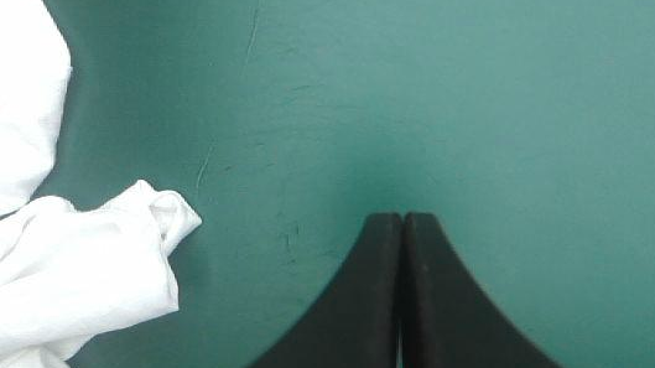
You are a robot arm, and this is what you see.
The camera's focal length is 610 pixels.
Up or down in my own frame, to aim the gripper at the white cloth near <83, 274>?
Down
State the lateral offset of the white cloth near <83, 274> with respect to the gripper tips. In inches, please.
Left: 5.9 in
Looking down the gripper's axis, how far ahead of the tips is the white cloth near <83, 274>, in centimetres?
14.3 cm
